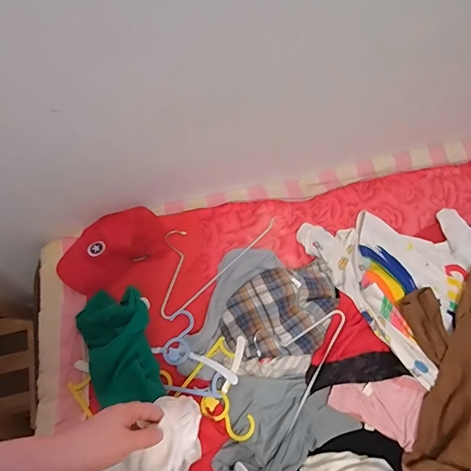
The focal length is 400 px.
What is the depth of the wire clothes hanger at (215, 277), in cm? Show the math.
Edges: (165, 319), (275, 217)
Physical size ≈ 35.9 cm
Apparent size = √((275 − 165)² + (319 − 217)²) = 150 px
Depth = focal length × physical size / apparent size = 400 × 35.9 / 150 = 95.7 cm
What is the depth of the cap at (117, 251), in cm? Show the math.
Edges: (62, 280), (159, 217)
Physical size ≈ 26.5 cm
Apparent size = √((159 − 62)² + (280 − 217)²) = 116 px
Depth = focal length × physical size / apparent size = 400 × 26.5 / 116 = 91.4 cm
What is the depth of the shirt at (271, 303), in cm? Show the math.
Edges: (225, 308), (335, 308)
Physical size ≈ 24.2 cm
Apparent size = 335 − 225 = 110 px
Depth = focal length × physical size / apparent size = 400 × 24.2 / 110 = 88.0 cm
